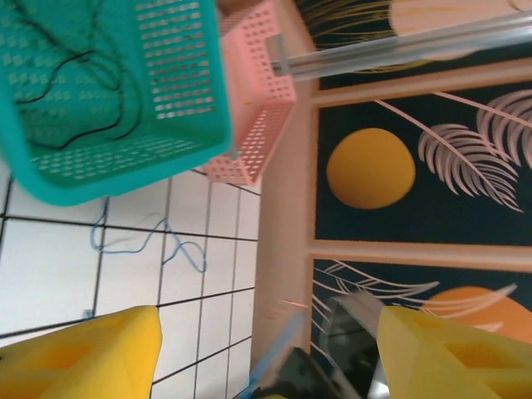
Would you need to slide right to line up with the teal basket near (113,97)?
no
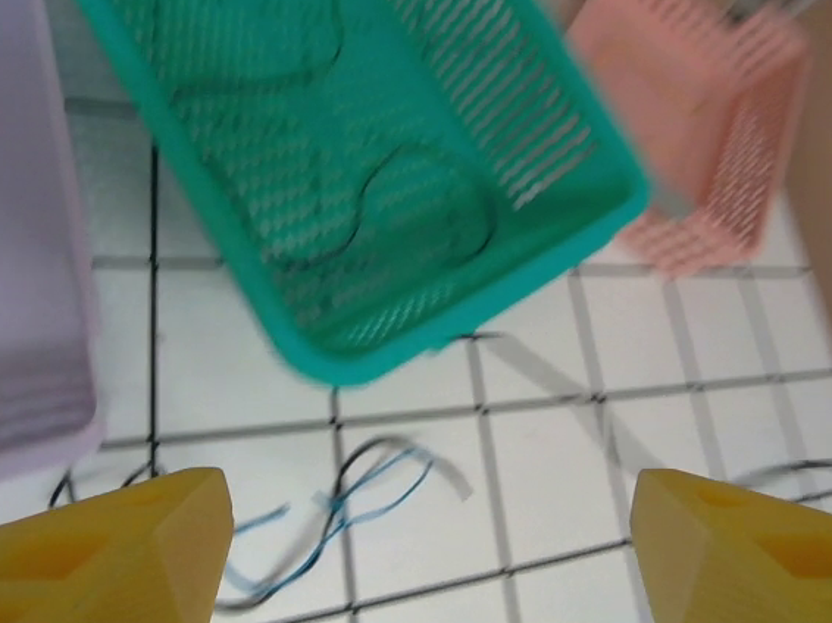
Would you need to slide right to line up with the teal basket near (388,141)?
no
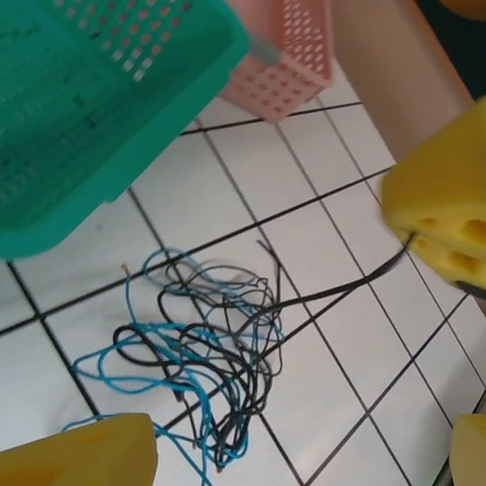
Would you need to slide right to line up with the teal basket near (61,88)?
no
